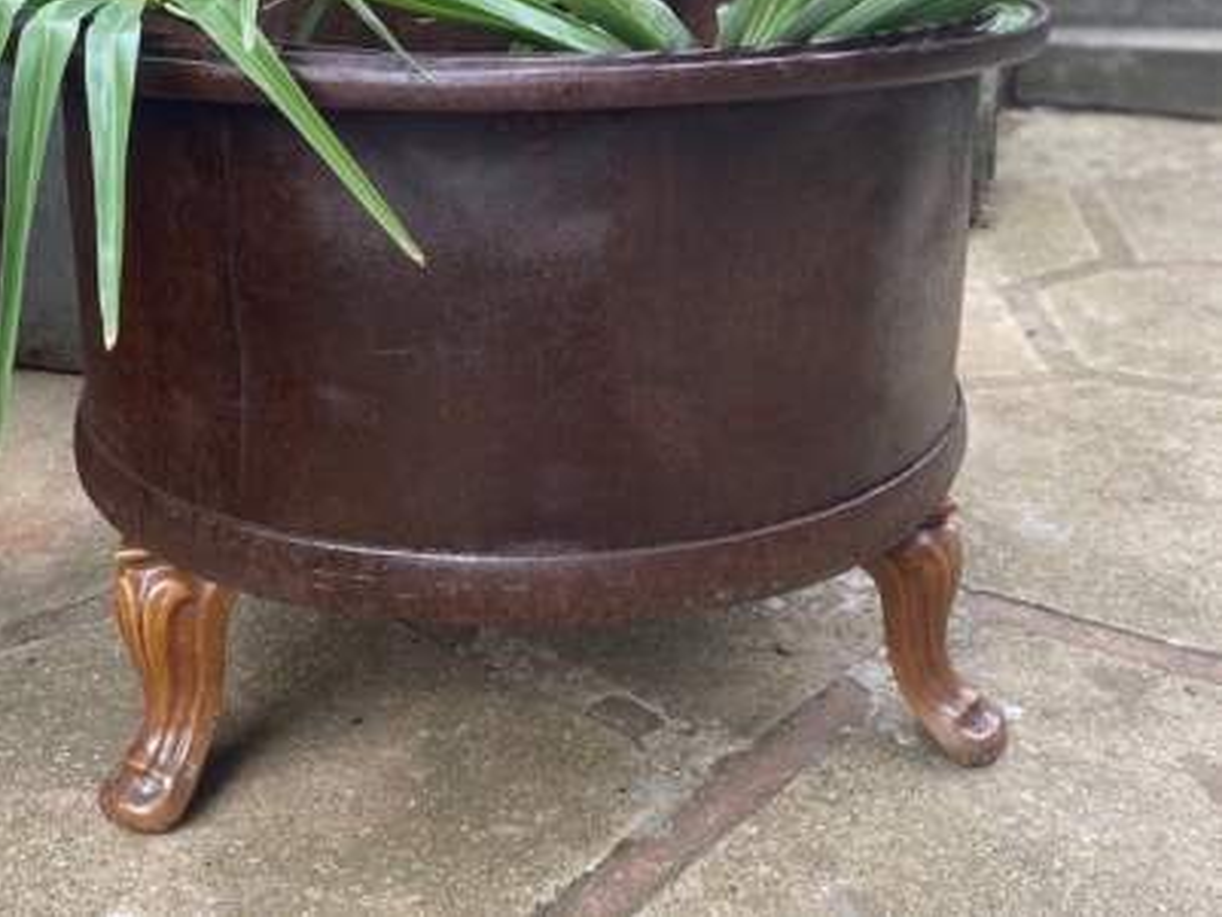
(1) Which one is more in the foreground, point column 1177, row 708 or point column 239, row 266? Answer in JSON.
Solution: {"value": "point column 239, row 266"}
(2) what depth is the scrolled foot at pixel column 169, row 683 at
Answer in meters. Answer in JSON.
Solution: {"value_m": 1.46}
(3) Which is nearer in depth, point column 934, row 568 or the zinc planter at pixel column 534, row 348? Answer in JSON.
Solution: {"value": "zinc planter at pixel column 534, row 348"}
